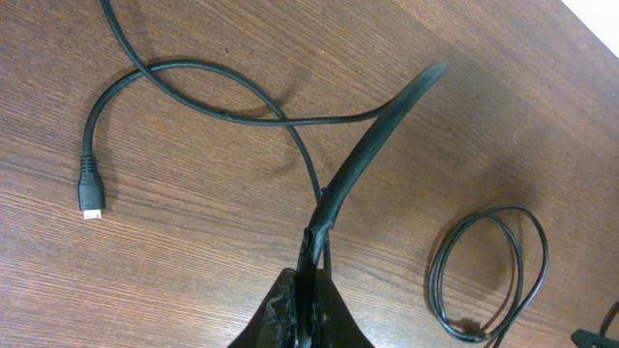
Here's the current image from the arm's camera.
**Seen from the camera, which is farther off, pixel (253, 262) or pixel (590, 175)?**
pixel (590, 175)

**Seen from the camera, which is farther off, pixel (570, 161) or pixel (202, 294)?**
pixel (570, 161)

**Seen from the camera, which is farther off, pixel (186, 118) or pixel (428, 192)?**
pixel (428, 192)

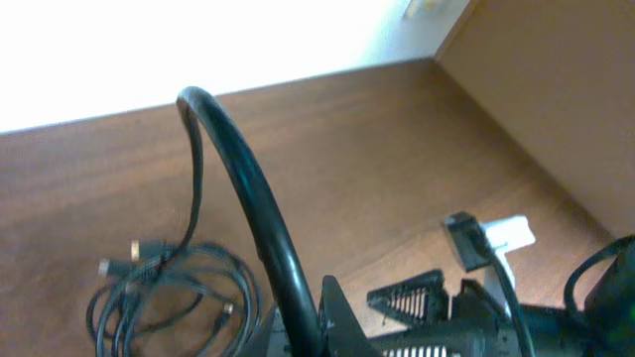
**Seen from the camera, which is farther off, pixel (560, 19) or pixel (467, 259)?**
pixel (560, 19)

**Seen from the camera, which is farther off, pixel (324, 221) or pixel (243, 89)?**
pixel (243, 89)

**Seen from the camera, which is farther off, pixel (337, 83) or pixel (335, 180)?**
pixel (337, 83)

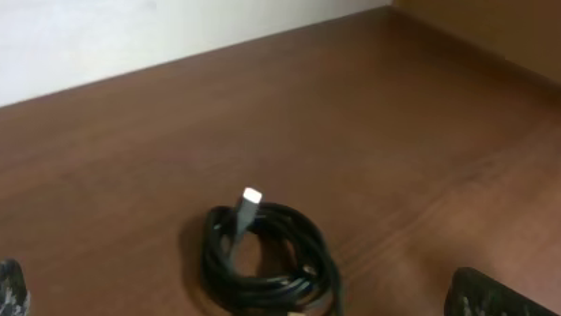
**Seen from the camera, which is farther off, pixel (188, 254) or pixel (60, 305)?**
pixel (188, 254)

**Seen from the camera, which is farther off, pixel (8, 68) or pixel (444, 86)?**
pixel (444, 86)

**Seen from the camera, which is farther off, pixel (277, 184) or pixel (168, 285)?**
pixel (277, 184)

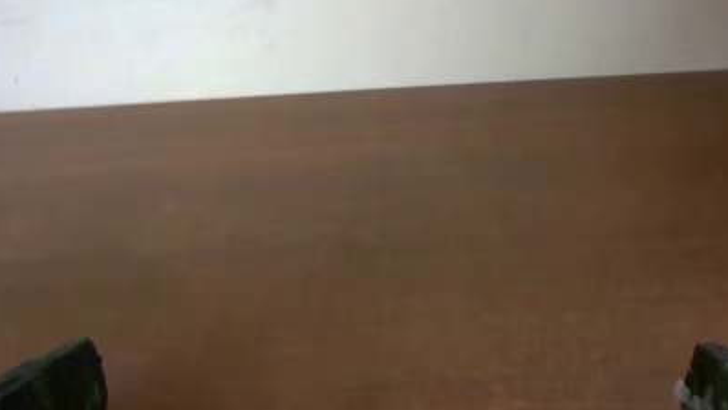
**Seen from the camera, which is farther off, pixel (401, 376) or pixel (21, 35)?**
pixel (21, 35)

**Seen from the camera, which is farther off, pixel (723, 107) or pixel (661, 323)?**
pixel (723, 107)

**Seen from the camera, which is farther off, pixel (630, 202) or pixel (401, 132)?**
pixel (401, 132)

